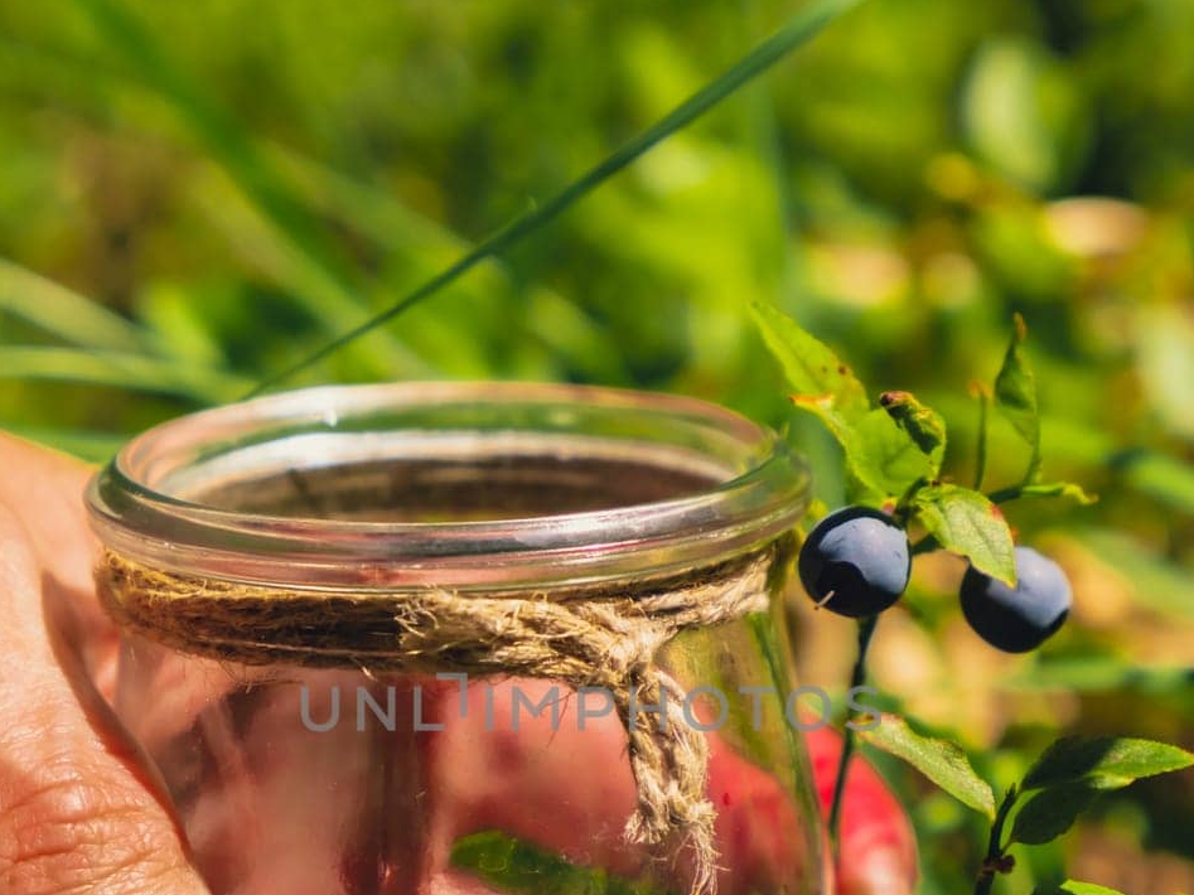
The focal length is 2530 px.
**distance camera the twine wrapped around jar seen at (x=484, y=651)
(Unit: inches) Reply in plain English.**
The twine wrapped around jar seen at (x=484, y=651) is at a depth of 9.1 in.

